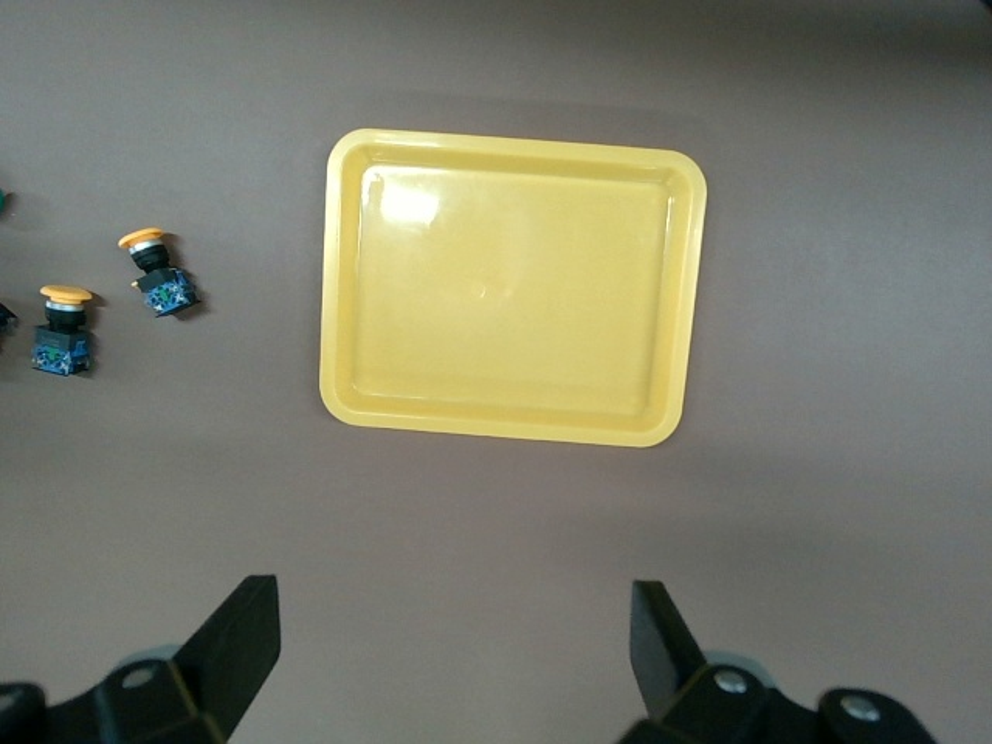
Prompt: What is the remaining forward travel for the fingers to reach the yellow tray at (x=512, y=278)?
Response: 41.4 cm

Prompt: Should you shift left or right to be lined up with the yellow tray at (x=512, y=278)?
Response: right

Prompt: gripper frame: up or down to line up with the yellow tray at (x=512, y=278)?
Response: up

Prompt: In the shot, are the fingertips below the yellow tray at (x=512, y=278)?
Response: yes

